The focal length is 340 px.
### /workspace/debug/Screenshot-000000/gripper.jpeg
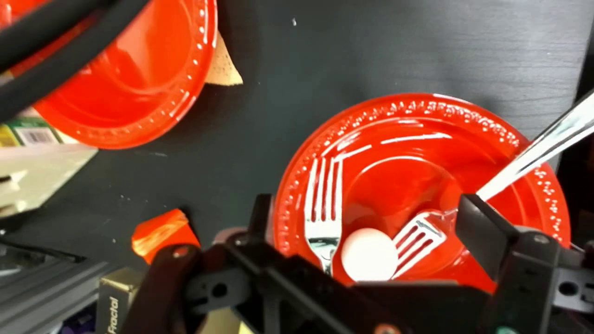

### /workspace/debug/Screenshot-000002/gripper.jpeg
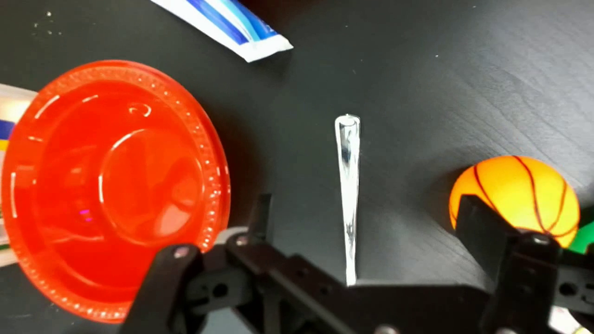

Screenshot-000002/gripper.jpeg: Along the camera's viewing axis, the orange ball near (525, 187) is 6.9 inches out.
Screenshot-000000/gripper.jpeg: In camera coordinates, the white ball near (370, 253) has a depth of 9.5 inches.
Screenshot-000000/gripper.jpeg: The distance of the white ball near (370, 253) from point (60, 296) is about 13.5 inches.
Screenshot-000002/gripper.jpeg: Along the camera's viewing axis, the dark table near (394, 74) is 9.5 inches out.
